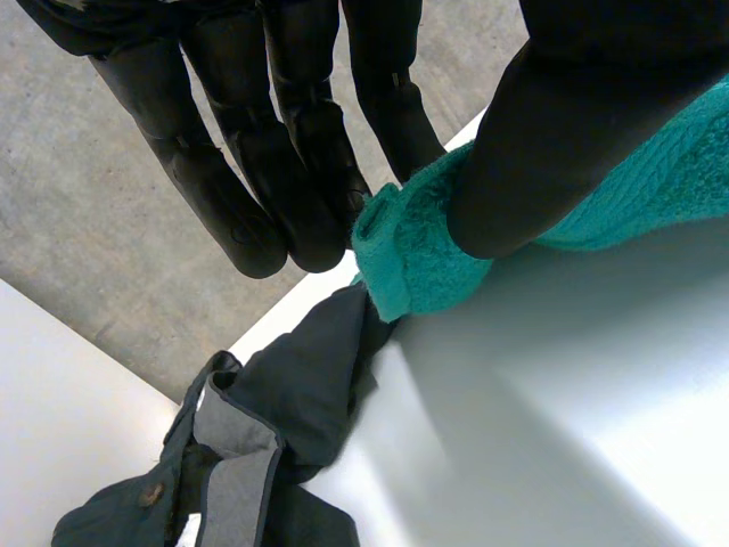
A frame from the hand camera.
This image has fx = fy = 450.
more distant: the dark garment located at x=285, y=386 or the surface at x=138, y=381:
surface at x=138, y=381
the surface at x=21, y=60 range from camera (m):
0.470
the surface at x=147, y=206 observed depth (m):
0.552
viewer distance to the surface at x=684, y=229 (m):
0.244
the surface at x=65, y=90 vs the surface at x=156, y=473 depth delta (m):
0.168
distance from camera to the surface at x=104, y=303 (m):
0.568
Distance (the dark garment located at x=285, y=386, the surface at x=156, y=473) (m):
0.110
